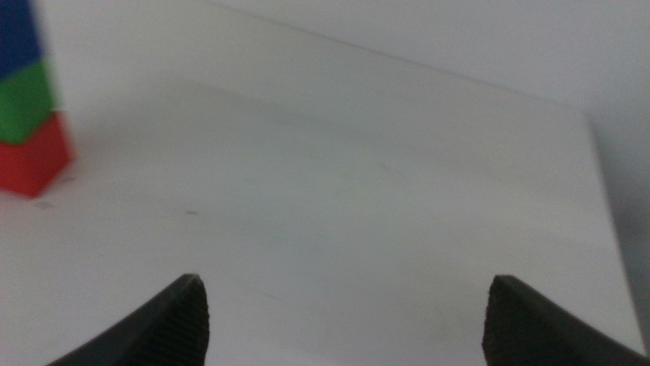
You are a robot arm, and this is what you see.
up or down, tool frame, gripper line to the green square at <25, 96>, how far Answer: Around 1.6 centimetres up, I think.
Horizontally speaking, is the green square at <25, 96> right of the tool tip? Answer: nope
How far does the arm still need to advance before the fingertips are even with the green square at <25, 96>? Answer: Approx. 22.2 centimetres.
